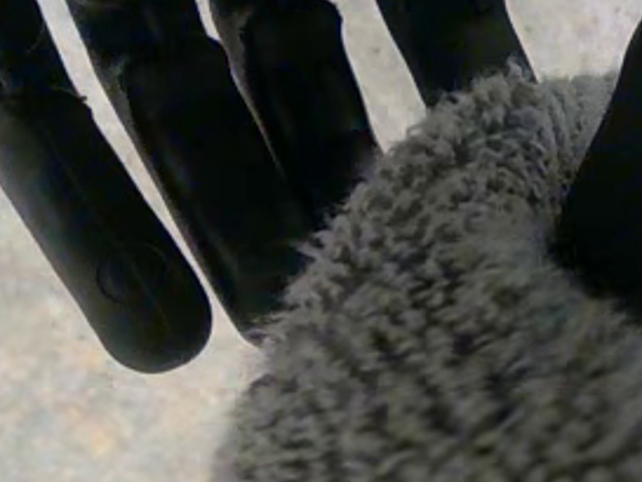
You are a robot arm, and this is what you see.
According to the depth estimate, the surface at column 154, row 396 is 64.4 centimeters from the camera.
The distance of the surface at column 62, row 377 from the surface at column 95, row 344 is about 3.1 centimeters.
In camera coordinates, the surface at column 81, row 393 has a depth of 63.2 centimeters.
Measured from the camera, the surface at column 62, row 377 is 62.8 centimeters away.
